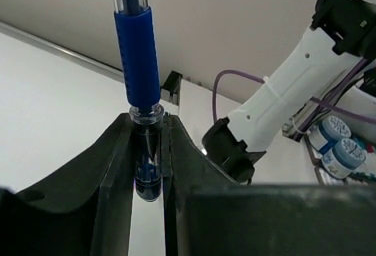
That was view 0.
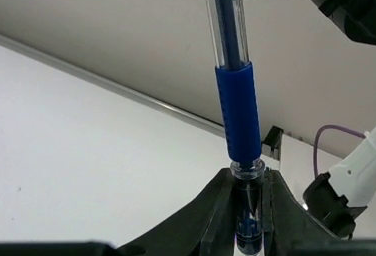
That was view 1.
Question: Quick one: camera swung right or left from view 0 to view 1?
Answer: left

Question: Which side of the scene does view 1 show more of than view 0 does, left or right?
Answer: left

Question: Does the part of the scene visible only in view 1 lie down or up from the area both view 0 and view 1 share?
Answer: up

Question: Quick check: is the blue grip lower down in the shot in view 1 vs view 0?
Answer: yes

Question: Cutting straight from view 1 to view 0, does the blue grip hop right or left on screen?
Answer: left

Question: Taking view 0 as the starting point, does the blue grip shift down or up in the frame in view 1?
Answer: down

